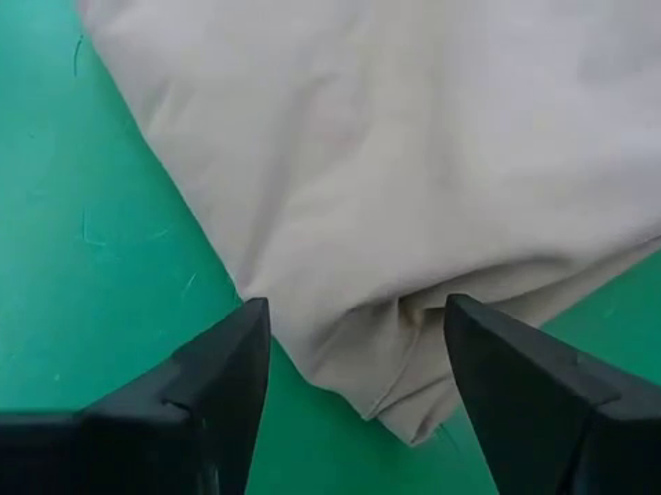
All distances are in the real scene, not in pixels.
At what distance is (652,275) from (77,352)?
8.33 inches

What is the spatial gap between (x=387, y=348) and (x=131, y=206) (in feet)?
0.381

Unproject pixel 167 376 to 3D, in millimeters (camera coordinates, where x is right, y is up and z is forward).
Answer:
(-24, -19, 65)

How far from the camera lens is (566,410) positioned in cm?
6.5

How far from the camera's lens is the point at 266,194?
5.89 inches

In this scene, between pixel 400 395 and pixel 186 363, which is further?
pixel 400 395

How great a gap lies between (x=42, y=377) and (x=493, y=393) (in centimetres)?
14.7

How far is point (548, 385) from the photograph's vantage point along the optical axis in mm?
68

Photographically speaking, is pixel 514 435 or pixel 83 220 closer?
pixel 514 435

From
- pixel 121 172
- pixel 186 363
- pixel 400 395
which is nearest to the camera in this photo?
pixel 186 363

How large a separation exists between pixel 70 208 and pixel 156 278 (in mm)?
50

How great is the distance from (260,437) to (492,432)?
84 mm

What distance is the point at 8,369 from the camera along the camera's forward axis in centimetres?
15.0

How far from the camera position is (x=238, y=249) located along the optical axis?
147 mm

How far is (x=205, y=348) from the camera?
7.5 cm

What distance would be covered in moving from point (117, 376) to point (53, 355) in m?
0.025

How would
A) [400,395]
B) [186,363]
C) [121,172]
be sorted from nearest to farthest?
[186,363] < [400,395] < [121,172]

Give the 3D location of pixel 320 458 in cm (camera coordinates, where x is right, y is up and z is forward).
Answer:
(-0.3, -6.8, 14.3)

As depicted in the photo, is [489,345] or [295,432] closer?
[489,345]

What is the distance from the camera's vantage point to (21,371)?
0.492 ft

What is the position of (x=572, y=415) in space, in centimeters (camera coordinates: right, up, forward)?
(3.4, -2.4, 6.4)

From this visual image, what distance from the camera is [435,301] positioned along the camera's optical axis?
0.444ft

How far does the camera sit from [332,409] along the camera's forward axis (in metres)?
0.148
